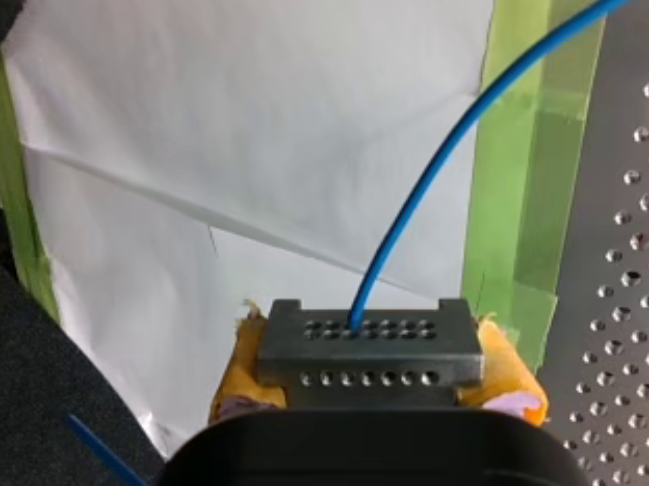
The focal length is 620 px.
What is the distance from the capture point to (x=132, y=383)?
589 mm

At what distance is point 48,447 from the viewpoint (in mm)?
548

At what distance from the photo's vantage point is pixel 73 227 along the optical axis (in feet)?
1.72

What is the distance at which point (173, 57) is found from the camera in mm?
404

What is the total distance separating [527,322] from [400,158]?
4.47 inches

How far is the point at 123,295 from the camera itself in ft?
1.74

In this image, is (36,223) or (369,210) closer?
(369,210)

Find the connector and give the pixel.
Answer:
(369, 343)

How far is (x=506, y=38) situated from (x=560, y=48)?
25 millimetres

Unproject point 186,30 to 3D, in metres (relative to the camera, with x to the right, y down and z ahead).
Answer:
(-0.084, -0.129, 0.390)

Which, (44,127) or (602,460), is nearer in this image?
(602,460)

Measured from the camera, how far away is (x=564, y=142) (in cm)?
29.2

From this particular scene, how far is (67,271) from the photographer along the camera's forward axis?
0.55m

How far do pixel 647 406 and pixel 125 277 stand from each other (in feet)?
1.28

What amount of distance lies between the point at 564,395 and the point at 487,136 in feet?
0.49

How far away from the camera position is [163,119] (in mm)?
432

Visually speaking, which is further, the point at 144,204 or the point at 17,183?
the point at 17,183

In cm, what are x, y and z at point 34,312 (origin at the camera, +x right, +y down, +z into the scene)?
(-26.4, 6.4, 58.8)
